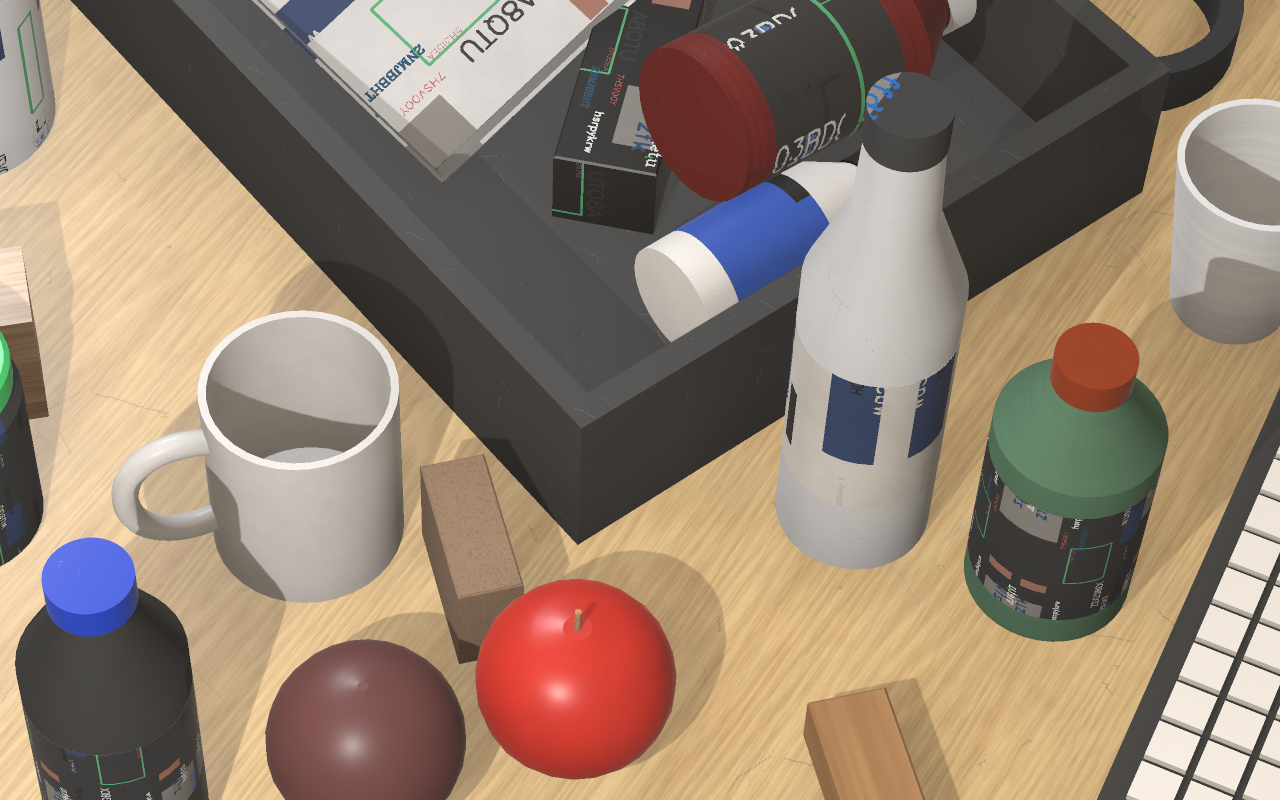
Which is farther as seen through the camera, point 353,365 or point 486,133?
point 486,133

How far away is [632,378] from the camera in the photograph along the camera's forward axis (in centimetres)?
123.9

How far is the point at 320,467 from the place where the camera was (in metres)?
1.20

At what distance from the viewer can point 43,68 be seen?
1.37 metres

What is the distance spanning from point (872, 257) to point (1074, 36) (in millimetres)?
254

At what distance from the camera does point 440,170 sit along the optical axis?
1381 millimetres

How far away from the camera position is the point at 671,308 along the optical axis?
1325 mm

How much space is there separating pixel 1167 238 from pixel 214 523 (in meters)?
0.42

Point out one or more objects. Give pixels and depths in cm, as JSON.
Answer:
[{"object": "cup", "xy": [1218, 244], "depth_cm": 130.0}, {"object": "box", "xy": [467, 549], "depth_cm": 122.5}]

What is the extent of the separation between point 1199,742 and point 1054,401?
14.3 cm

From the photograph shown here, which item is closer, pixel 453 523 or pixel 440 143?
pixel 453 523

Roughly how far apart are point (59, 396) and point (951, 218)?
0.36m

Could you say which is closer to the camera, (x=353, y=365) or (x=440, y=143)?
(x=353, y=365)

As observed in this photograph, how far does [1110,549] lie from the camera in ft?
4.00

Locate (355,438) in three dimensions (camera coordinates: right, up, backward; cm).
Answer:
(-11.0, -1.5, -129.0)

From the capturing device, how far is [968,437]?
1.32 m

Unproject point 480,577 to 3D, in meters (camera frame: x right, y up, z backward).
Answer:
(-0.058, -0.065, -1.218)

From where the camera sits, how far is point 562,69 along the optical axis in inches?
54.97
